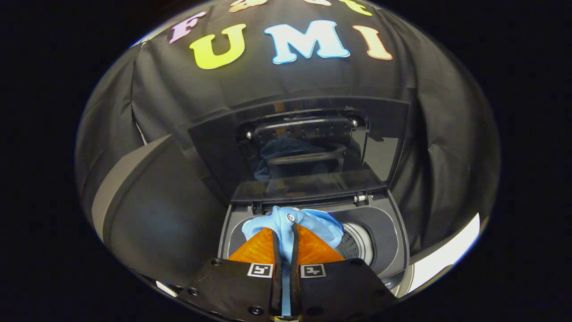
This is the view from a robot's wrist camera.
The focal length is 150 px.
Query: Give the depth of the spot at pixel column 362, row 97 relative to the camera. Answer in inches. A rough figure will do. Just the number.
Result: 6
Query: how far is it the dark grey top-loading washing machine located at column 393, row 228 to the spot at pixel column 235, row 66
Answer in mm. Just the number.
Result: 867
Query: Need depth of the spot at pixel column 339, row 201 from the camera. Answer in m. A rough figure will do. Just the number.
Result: 0.28
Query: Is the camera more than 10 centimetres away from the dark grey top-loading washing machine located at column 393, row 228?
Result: yes
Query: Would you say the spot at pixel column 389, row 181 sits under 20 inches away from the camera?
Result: yes
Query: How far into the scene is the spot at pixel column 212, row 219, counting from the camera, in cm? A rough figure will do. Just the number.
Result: 29
